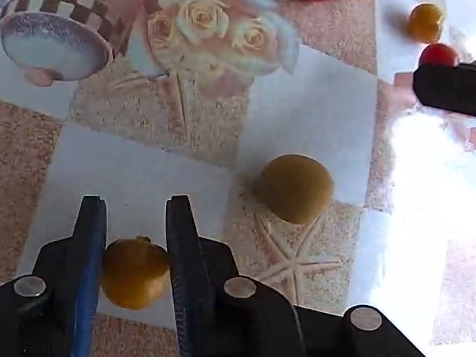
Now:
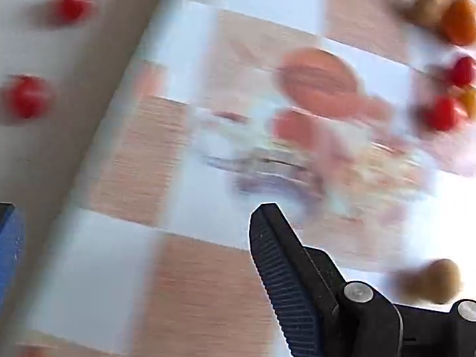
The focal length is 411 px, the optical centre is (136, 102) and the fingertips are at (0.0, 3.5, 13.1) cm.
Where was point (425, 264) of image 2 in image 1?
[276, 160]
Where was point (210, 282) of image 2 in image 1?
out of view
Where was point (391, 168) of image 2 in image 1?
[227, 29]
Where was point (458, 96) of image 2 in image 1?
out of view
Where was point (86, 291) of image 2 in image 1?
out of view
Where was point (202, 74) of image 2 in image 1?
out of view
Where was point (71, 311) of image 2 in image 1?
out of view
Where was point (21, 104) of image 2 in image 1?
out of view
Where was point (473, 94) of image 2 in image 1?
out of view
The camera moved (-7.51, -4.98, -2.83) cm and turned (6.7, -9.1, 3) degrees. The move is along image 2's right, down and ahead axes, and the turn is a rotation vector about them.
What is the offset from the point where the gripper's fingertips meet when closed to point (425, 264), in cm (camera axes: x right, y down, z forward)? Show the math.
Same point in image 1: (276, 160)
Lens distortion: too large to triangulate
Depth by eye ≈ 16.9 cm
Right of the camera ≈ 15.6 cm
Down from the camera ≈ 8.7 cm
From the fingertips = (right, down, depth) - fingertips = (15.6, 8.7, 16.9) - (0.0, 3.5, 13.1) = (15.6, 5.2, 3.8) cm
Between the fingers? no
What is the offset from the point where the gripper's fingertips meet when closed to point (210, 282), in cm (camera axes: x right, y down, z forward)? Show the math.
Same point in image 1: out of view, so can't triangulate
Depth by eye ≈ 17.1 cm
Right of the camera ≈ 3.3 cm
Down from the camera ≈ 8.1 cm
From the fingertips = (right, down, depth) - fingertips = (3.3, 8.1, 17.1) - (0.0, 3.5, 13.1) = (3.3, 4.6, 4.0) cm
Between the fingers? no
